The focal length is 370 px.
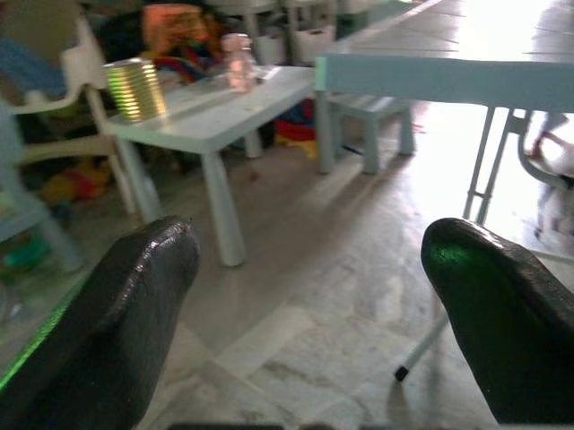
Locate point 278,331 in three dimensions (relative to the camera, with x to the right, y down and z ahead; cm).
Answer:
(-3.1, 31.3, 97.8)

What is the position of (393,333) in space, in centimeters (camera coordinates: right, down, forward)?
(26.5, 30.7, 93.6)

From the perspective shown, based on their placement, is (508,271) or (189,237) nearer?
(508,271)

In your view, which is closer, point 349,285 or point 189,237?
point 189,237

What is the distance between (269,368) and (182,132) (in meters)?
0.685

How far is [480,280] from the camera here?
0.259 ft

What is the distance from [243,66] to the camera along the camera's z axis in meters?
1.251

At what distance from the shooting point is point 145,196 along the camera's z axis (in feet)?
4.368

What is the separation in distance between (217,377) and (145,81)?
902mm

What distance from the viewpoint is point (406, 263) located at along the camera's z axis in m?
1.132

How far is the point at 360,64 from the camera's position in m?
0.392

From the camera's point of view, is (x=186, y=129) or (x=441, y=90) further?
(x=186, y=129)

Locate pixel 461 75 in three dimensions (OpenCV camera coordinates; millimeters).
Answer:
(166, -134, 352)

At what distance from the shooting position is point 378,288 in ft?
3.481

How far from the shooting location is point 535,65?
317mm

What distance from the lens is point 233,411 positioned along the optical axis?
0.824 m

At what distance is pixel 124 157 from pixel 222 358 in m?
0.758

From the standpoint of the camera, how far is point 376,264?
1.141 meters

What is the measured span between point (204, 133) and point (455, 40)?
0.754m

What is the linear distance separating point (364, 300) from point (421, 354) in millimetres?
222

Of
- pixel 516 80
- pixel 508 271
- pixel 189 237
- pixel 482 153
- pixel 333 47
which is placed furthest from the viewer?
pixel 482 153

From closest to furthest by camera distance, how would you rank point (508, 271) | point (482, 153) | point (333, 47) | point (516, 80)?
point (508, 271)
point (516, 80)
point (333, 47)
point (482, 153)

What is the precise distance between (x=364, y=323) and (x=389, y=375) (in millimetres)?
150
